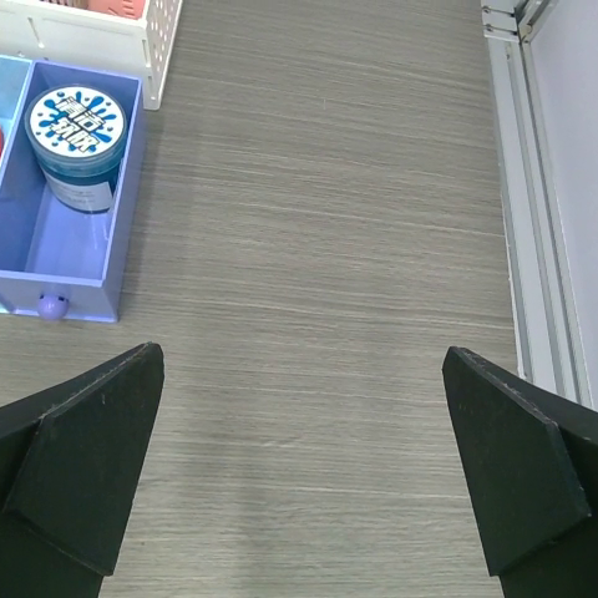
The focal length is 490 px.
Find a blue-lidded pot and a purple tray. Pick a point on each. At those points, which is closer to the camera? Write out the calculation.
Blue-lidded pot: pixel (76, 125), depth: about 32.6 cm
Purple tray: pixel (49, 258), depth: about 36.3 cm
Comparison: 32.6 < 36.3
Answer: blue-lidded pot
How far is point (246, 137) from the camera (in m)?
0.435
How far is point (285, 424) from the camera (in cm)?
35.7
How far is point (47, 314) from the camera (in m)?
0.314
